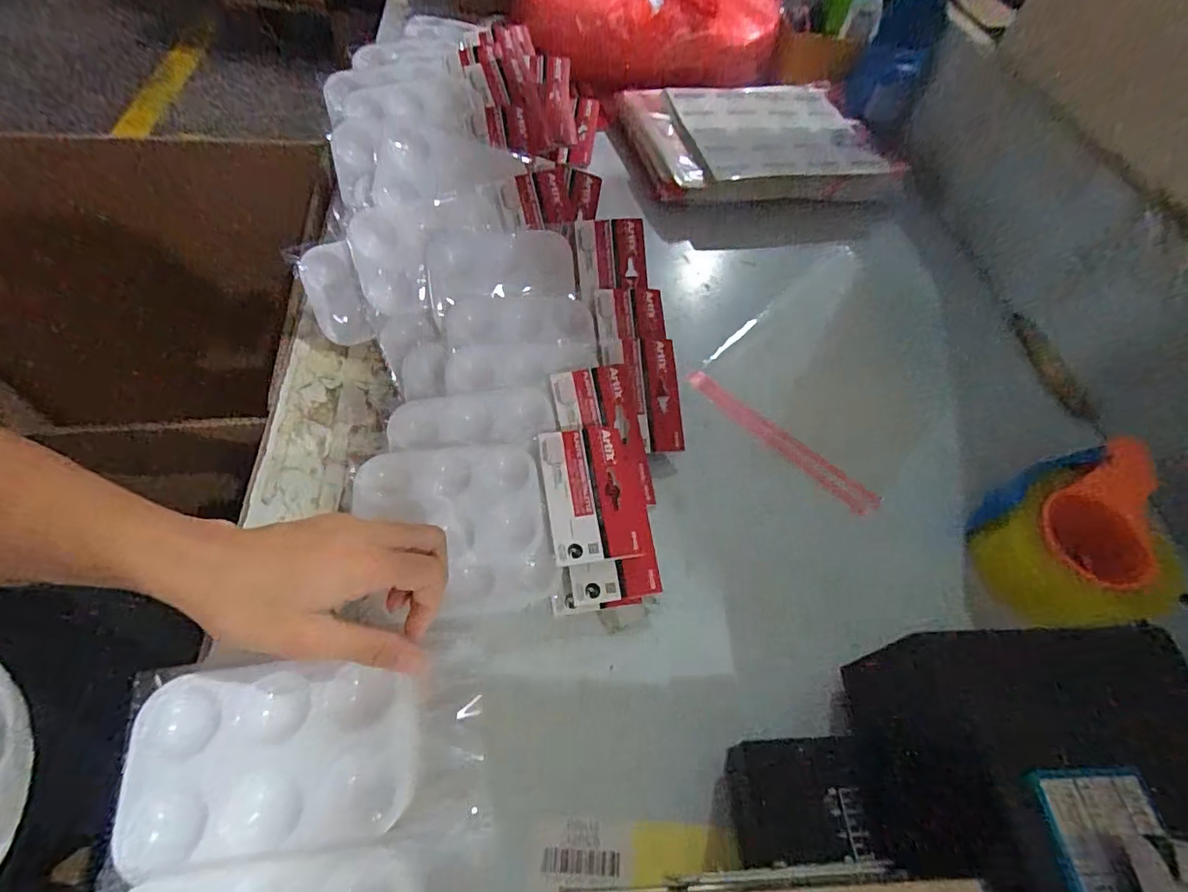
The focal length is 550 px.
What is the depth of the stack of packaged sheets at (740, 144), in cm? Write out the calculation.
Opposite edges: (640, 165), (900, 161)
Real size ≈ 34.2 cm
Apparent size = √((900 − 640)² + (165 − 161)²) = 260 px
Distance from the camera = focal length × real size ÷ apparent size = 550 × 34.2 ÷ 260 = 72.3 cm
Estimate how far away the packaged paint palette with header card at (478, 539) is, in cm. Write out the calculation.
Opposite edges: (350, 510), (545, 510)
Real size ≈ 13.7 cm
Apparent size = 545 − 350 = 195 px
Distance from the camera = focal length × real size ÷ apparent size = 550 × 13.7 ÷ 195 = 38.6 cm
